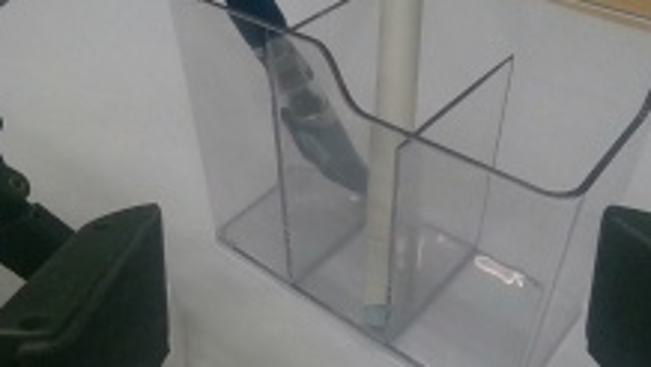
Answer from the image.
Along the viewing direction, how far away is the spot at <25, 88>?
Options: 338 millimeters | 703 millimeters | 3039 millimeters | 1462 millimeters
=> 338 millimeters
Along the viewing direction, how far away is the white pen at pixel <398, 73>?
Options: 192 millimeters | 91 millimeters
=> 192 millimeters
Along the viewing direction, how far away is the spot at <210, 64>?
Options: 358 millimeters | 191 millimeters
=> 191 millimeters
